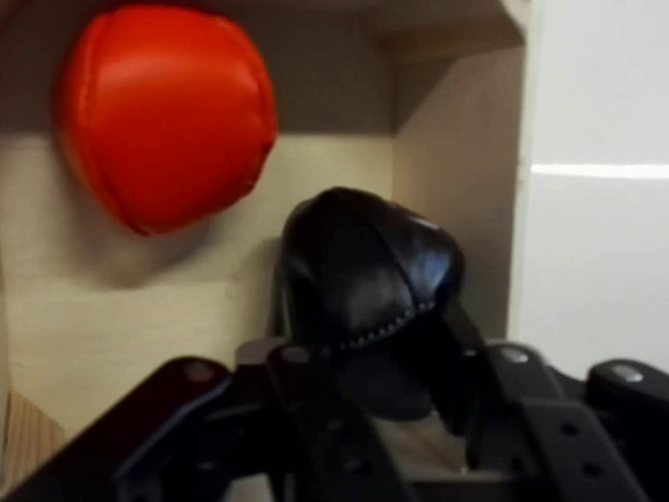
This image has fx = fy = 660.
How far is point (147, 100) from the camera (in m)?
0.14
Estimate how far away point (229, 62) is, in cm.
14.8
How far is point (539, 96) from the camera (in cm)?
23.0
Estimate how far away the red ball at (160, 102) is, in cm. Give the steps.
Actual span ≈ 5.2 cm
Edge pixels: (120, 7), (209, 216)
Apparent span = √((209 − 120)² + (216 − 7)²) = 227 px
Depth = focal length × actual span ÷ apparent span = 660 × 5.2 ÷ 227 = 15.1 cm
